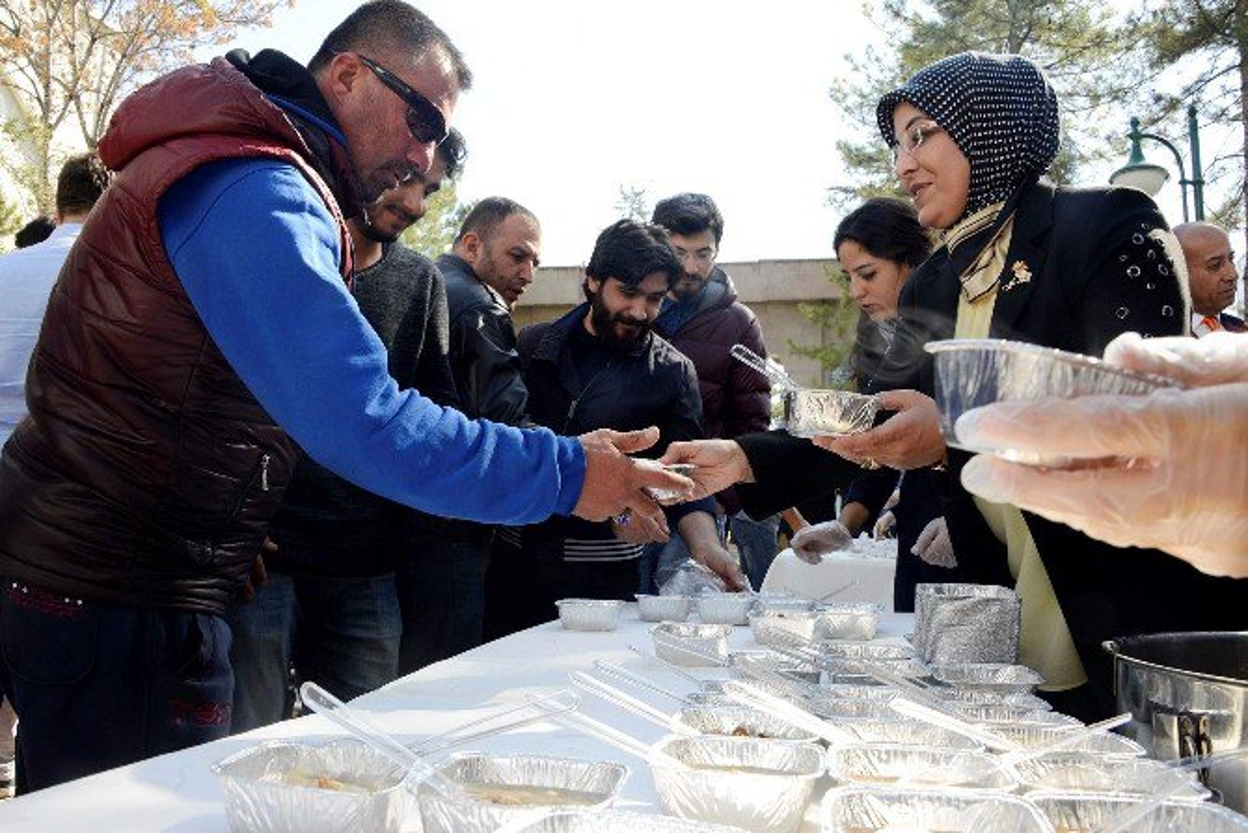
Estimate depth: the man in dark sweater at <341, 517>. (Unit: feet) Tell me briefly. Looks like 7.9 feet.
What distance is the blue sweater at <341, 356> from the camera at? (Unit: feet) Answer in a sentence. That's 5.7 feet.
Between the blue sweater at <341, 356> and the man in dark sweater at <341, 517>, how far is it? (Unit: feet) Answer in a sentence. I'd say 2.4 feet.
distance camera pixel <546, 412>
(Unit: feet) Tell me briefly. Estimated at 9.4 feet.
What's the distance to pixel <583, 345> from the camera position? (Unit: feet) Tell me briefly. 9.5 feet.
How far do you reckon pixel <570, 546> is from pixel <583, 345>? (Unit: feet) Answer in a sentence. I get 1.3 feet.
